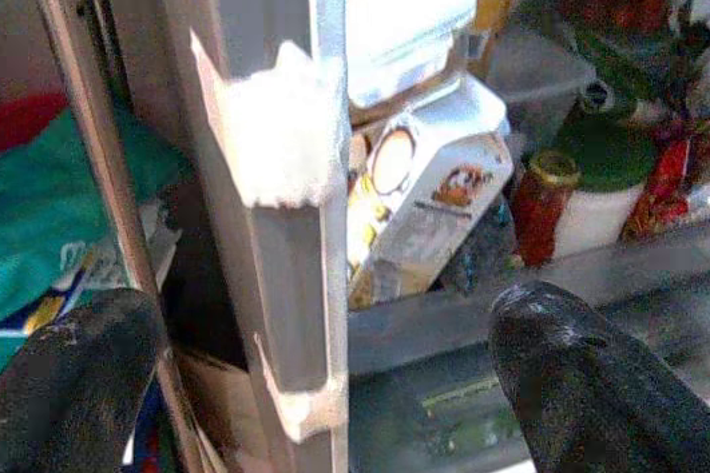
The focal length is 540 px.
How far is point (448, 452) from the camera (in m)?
0.46
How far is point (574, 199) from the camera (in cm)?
42.5
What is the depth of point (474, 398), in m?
0.48
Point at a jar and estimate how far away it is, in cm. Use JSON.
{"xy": [550, 178], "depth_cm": 39.3}
